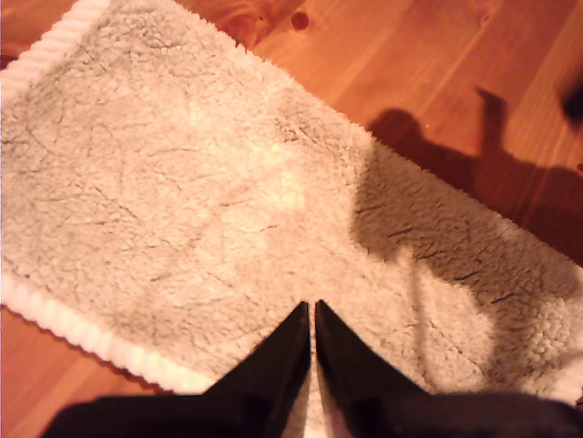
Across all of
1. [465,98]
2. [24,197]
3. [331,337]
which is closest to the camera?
[331,337]

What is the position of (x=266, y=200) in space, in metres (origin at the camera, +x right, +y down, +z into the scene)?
(-0.017, -0.013, 0.196)

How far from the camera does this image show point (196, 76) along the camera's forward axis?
0.213 metres

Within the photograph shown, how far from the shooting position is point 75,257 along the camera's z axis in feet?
0.556

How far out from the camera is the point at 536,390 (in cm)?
19.7

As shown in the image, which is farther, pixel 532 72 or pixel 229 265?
pixel 532 72

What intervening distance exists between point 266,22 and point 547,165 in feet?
0.612

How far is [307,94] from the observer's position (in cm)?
22.3

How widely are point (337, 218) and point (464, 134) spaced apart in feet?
0.329

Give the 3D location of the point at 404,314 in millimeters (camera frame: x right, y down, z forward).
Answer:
(49, 41, 196)

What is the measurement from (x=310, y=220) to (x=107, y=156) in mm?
97

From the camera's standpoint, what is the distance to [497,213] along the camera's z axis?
22.9 cm

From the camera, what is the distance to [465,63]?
0.864 feet

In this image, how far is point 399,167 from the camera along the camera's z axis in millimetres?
219

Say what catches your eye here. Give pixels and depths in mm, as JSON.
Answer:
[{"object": "towel", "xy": [182, 182], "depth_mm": 191}]

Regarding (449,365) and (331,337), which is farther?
(449,365)

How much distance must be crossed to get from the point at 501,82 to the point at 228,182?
0.190m

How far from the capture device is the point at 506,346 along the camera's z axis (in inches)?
7.99
